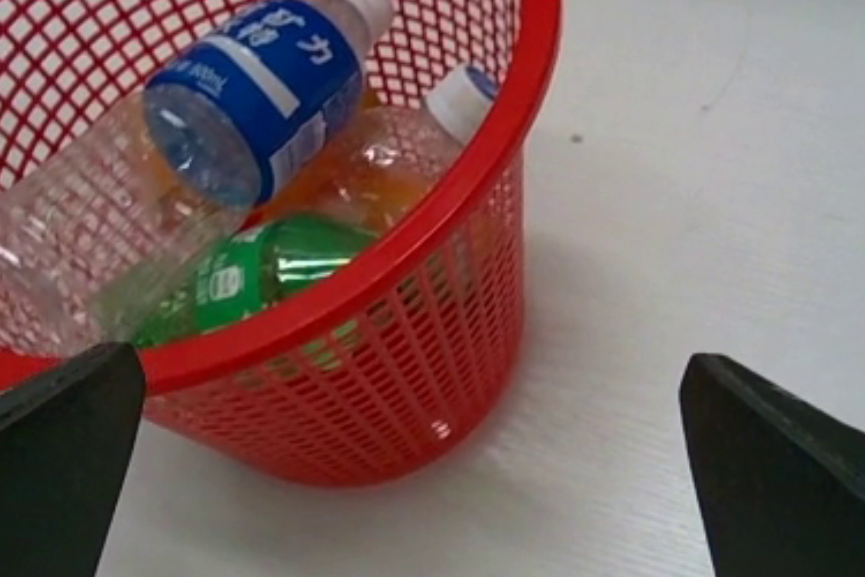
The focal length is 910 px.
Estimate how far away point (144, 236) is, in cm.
33.6
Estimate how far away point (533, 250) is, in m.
0.490
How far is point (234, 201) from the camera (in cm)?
34.6
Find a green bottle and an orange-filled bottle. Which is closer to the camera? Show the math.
Green bottle: pixel (280, 259), depth ~ 32.8 cm
Orange-filled bottle: pixel (372, 174), depth ~ 37.4 cm
Compare the depths: 32.8 < 37.4
Closer to the camera: green bottle
